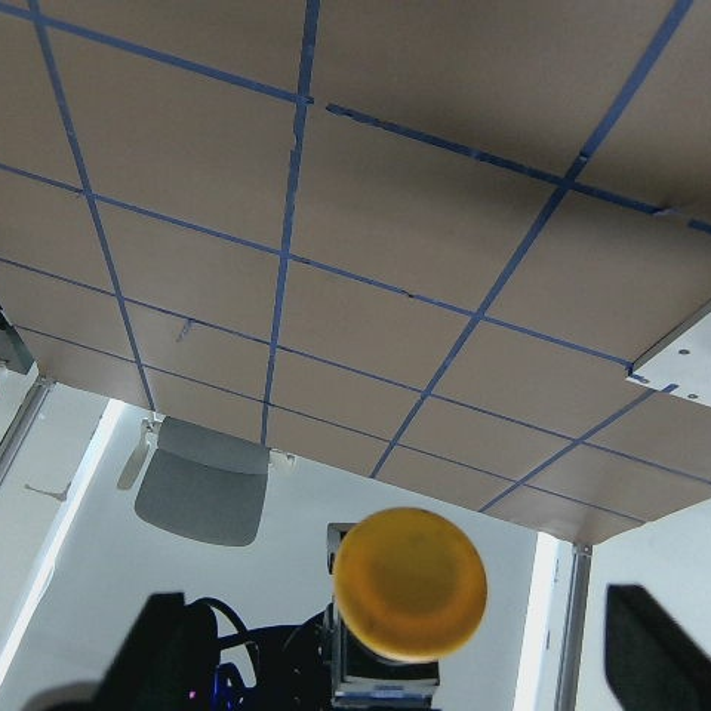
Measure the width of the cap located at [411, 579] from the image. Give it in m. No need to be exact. 0.04 m or so.
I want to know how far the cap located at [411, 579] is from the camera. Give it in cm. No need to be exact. 18 cm from the camera.
